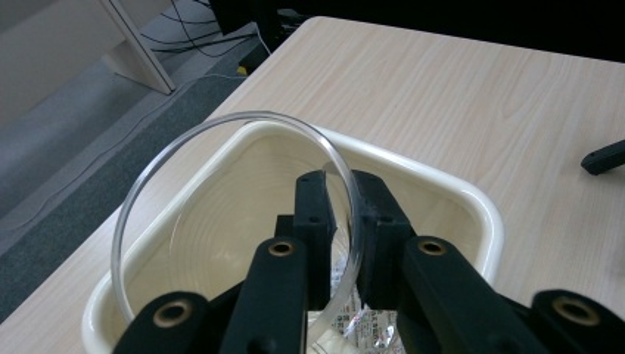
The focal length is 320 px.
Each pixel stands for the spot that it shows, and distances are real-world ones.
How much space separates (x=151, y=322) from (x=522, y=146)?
0.373 m

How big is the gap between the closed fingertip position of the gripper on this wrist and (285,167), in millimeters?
118

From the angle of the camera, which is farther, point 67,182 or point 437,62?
point 67,182

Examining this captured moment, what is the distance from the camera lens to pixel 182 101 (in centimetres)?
159.0

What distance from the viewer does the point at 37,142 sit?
1647mm

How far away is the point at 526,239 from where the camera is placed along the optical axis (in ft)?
0.912

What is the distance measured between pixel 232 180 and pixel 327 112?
0.770 feet

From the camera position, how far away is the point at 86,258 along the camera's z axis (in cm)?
35.7

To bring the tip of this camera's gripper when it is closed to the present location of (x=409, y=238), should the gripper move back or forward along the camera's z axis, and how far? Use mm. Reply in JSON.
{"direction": "back", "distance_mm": 34}

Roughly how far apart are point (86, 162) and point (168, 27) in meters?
1.064

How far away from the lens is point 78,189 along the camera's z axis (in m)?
1.385

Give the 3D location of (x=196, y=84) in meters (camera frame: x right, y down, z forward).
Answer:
(-0.594, -0.475, 1.638)

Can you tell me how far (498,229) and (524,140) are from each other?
0.814 feet

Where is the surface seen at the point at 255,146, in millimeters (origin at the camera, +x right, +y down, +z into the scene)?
(-37, -20, 207)

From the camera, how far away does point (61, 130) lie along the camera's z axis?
1.667 metres

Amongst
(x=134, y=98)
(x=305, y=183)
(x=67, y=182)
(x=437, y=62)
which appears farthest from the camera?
(x=134, y=98)

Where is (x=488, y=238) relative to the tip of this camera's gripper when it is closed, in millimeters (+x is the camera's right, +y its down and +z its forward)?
(67, 19, 24)

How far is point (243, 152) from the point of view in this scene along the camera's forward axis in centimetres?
20.2

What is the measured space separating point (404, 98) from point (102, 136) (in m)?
1.636

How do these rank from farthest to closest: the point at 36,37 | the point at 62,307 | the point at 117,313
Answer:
the point at 36,37 → the point at 62,307 → the point at 117,313

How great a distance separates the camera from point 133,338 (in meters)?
0.052

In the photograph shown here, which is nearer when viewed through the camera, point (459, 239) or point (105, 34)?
point (459, 239)

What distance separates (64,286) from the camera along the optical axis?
0.342 meters

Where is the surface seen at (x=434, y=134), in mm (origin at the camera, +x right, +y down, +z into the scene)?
(136, -48, 359)

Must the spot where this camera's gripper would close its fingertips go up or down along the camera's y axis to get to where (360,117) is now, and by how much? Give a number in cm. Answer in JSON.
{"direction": "up", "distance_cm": 8.2}

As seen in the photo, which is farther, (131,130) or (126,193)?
(131,130)

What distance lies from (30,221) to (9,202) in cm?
21.7
